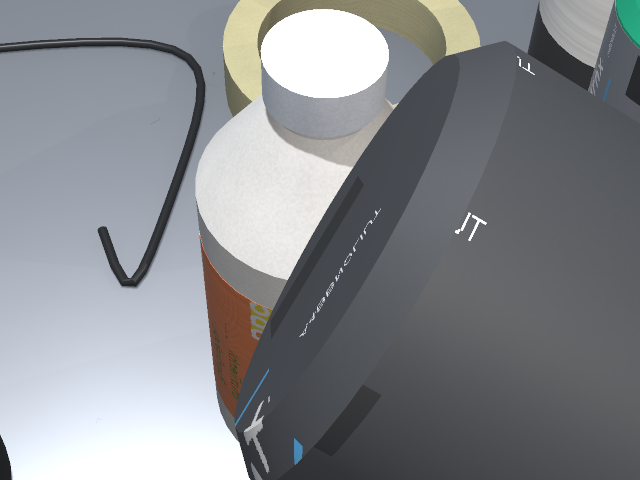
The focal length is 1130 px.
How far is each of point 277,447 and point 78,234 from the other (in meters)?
0.275

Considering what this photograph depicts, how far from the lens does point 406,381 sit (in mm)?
148

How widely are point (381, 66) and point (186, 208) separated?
0.604 ft

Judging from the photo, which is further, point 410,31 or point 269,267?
point 410,31

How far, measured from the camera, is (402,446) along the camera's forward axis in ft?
0.501

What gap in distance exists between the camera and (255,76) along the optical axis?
44.2cm

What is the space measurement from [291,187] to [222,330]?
66mm

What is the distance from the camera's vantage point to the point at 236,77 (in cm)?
44.2

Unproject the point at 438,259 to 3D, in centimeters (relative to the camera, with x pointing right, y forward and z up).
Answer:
(1.5, 14.6, -0.3)

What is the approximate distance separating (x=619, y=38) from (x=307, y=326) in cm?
17.5

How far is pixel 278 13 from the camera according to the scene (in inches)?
18.65

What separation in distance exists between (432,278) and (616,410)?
3.1 cm

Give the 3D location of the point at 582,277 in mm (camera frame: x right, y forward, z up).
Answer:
(35, 150, -5)

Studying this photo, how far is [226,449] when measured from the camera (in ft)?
1.218

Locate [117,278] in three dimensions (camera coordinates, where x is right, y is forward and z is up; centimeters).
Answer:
(-7.3, 40.9, -1.4)

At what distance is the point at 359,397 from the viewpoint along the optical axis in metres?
0.150

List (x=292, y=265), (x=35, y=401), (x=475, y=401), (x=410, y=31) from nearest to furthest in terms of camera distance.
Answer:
(x=475, y=401), (x=292, y=265), (x=35, y=401), (x=410, y=31)

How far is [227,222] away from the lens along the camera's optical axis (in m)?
0.287

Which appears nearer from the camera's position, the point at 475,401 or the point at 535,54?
the point at 475,401

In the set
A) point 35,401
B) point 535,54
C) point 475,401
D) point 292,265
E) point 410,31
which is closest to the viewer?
point 475,401

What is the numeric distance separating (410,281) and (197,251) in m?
0.279

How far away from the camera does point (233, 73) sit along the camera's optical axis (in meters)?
0.443

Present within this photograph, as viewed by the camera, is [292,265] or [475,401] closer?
[475,401]
